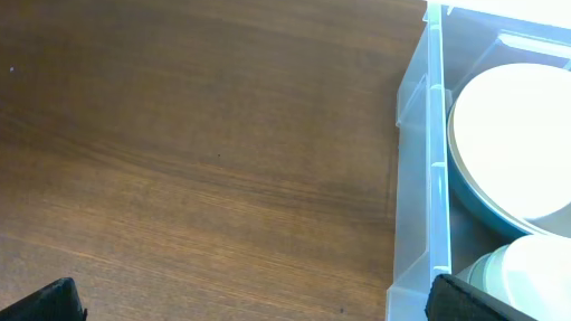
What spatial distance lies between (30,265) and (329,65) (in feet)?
1.40

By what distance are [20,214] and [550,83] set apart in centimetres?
59.1

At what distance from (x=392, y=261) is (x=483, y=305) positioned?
319 mm

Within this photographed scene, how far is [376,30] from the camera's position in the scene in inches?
22.23

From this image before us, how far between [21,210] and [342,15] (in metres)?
0.51

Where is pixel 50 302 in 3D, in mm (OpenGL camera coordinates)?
(-53, -32, -77)

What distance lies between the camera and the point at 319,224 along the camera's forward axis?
1.278 feet

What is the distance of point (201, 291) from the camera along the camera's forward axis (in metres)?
0.34

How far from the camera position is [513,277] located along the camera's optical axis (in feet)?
0.82

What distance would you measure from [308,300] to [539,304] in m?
0.18

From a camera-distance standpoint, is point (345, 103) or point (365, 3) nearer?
point (345, 103)

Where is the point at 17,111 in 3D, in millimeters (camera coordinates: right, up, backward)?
(-322, 59, -411)

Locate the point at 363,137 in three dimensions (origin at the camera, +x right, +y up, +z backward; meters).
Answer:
(0.096, 0.029, -0.457)

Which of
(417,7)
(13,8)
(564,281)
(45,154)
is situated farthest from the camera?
(417,7)

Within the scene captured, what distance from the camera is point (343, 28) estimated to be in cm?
55.8

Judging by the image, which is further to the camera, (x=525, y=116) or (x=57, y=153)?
(x=525, y=116)

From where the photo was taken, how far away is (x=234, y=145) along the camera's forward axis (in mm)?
426

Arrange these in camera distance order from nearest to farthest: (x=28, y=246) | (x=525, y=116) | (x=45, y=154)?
(x=28, y=246) < (x=45, y=154) < (x=525, y=116)

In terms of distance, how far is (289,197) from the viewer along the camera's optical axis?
401 mm

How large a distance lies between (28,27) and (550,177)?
0.69 meters

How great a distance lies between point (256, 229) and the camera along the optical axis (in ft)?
1.24

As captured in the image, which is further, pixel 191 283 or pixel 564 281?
pixel 191 283

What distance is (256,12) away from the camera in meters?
0.55
